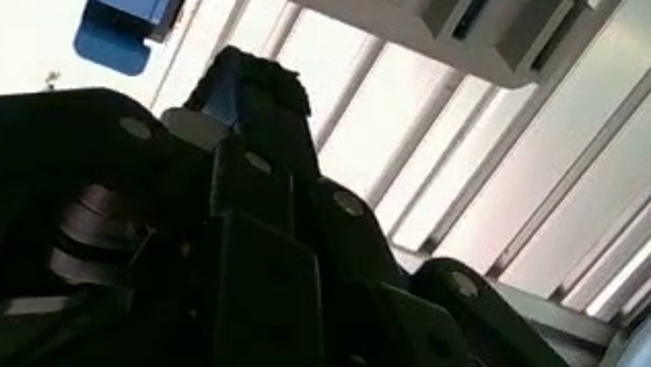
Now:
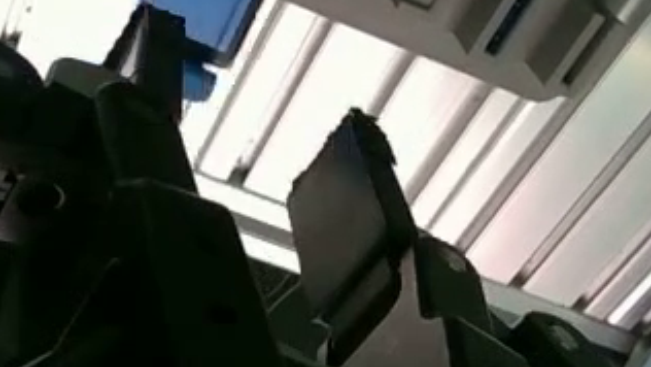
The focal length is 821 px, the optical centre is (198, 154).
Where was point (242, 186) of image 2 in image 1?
hidden
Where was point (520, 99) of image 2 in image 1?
[492, 87]
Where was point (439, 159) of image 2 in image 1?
[411, 149]
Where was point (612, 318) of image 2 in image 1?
[591, 309]
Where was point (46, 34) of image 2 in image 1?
[12, 20]
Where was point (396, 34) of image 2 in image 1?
[363, 18]
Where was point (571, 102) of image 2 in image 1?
[544, 89]
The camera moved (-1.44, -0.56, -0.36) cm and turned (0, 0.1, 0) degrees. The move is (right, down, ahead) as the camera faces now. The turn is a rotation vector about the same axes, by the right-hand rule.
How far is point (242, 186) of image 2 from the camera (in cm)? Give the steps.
Match in image 1: hidden, so can't triangulate
Depth ≈ 39.4 cm
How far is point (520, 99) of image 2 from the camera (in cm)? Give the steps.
Match in image 1: (492, 87)
Lens distortion: small
Without the rotation = (492, 87) rotated by (0, -0.1, 0) degrees = (490, 87)
Shift in x = 490 - 520 = -30 px
Pixels from centre = 490 - 198 = 292 px
Depth = (focal length · move right - pixels from centre · move ahead) / shift = (821 · (-1.44) - 292 · (-0.36)) / (-30) = (-1182.24 - (-105.12)) / (-30) = -1077.12 / (-30) = 35.9 cm
